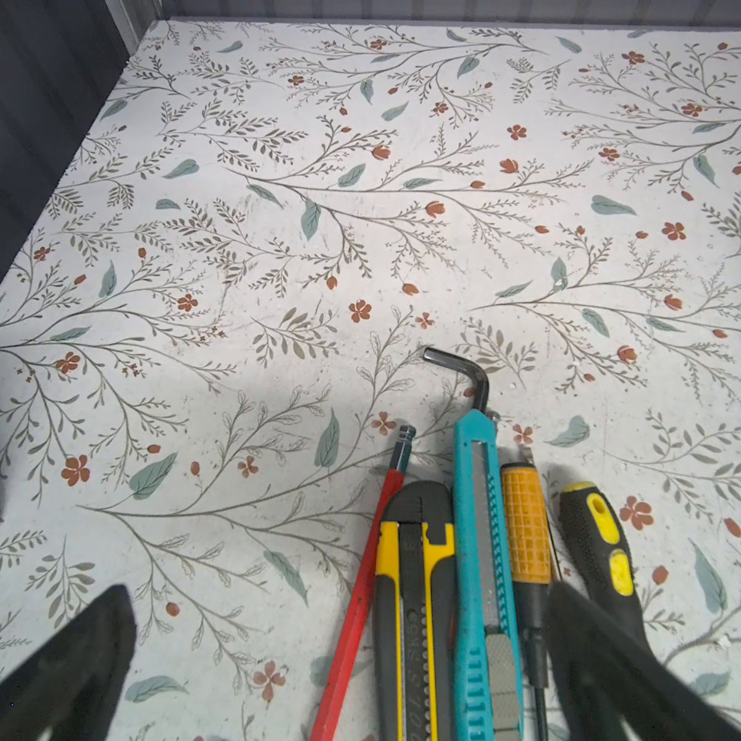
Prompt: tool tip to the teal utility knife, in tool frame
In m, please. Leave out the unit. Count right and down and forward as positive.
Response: 0.070, 0.121, 0.047

